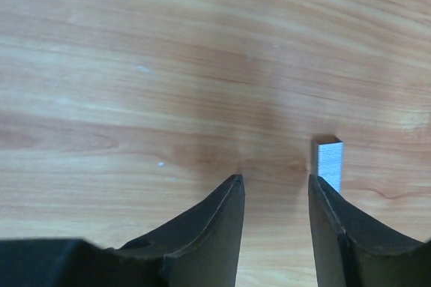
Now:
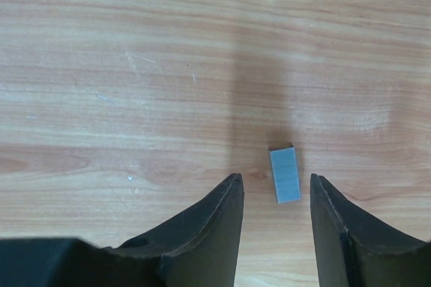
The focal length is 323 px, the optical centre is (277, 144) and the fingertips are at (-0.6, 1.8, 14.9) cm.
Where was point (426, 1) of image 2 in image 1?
out of view
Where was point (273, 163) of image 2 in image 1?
[321, 156]
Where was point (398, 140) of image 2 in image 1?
out of view
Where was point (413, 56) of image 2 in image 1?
out of view
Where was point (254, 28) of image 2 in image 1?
[321, 11]
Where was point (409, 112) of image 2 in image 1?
out of view
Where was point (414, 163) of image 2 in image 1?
out of view
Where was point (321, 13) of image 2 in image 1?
[388, 4]
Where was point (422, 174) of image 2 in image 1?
out of view
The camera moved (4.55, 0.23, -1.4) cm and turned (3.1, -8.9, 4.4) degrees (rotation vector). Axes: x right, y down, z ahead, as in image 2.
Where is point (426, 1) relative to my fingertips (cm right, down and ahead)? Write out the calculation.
In image 1: out of view, so can't triangulate
Estimated depth ≈ 15.5 cm
Right of the camera = (x − centre x) × depth / focal length = (426 − 277) × 15.5 / 323 = 7.2 cm
Down from the camera = (y − centre y) × depth / focal length = (1 − 144) × 15.5 / 323 = -6.9 cm
From the fingertips = (right, down, depth) − fingertips = (7.2, -6.9, 15.5) − (-0.6, 1.8, 14.9) = (7.8, -8.7, 0.6) cm
Between the fingers? no
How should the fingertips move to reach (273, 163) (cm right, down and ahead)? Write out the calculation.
In image 1: (321, 156)
Lens distortion: small
With the camera's turn undone = (321, 156) rotated by (-3.1, 8.9, -4.4) degrees = (375, 169)
Shift in x = 375 − 273 = 102 px
Pixels from centre = 375 − 277 = 98 px
Depth = (focal length × move right − pixels from centre × move ahead) / shift = (323 × 4.55 − 98 × (-1.4)) / 102 = (1469.65 − (-137.2)) / 102 = 1606.85 / 102 = 15.8 cm
Right of the camera = (x − centre x) × depth / focal length = (273 − 277) × 15.8 / 323 = -0.2 cm
Down from the camera = (y − centre y) × depth / focal length = (163 − 144) × 15.8 / 323 = 0.9 cm
From the fingertips = (right, down, depth) − fingertips = (-0.2, 0.9, 15.8) − (-0.6, 1.8, 14.9) = (0.4, -0.9, 0.9) cm
Between the fingers? maybe
